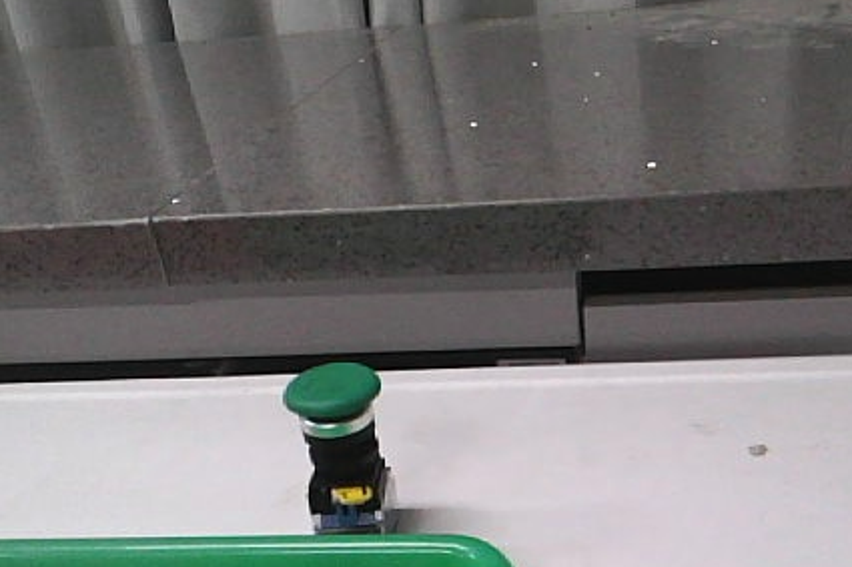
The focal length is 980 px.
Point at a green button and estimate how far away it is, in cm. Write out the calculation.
Location: (331, 391)
Edges: (285, 392), (377, 392)
Size in the image = 377 − 285 = 92 px
Real size ≈ 3.6 cm
Distance = focal length × real size / size in the image = 980 × 3.6 / 92 = 38.3 cm
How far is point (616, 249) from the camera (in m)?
0.51
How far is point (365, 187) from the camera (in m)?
0.55
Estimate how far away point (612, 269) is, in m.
0.51
